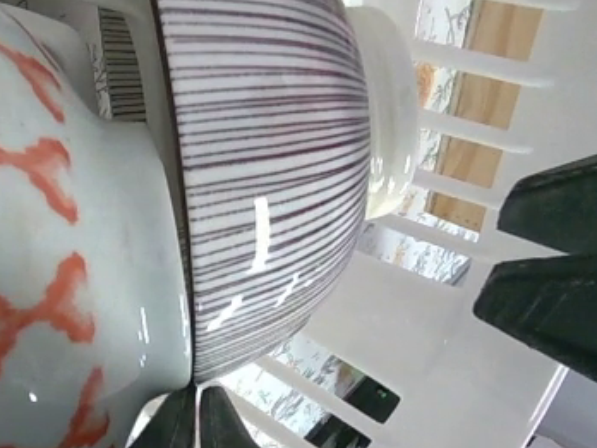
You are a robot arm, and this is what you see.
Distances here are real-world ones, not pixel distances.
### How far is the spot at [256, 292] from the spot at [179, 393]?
2.8 centimeters.

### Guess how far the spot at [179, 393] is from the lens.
12.1 centimeters.

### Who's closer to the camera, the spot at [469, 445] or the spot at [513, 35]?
The spot at [469, 445].

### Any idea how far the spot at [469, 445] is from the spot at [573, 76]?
11.7 centimeters.

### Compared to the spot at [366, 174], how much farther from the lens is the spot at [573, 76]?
5.0 centimeters.

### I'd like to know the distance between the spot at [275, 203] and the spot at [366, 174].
2.7 centimeters.

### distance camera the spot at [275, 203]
10.7 centimeters.

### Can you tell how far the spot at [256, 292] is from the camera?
11.0 centimeters.

